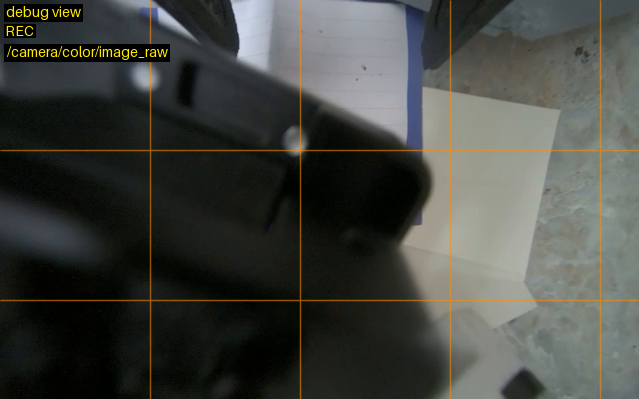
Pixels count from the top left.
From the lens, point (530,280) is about 6 in away.
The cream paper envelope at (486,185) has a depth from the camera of 6 in.
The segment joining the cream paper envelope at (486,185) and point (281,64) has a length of 6 in.
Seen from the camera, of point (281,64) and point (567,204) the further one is point (567,204).
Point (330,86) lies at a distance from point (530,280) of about 7 in.
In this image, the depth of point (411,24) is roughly 6 in.
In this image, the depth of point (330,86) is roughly 5 in.
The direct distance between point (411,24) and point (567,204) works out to 6 in.
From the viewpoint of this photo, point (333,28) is 5 in away.
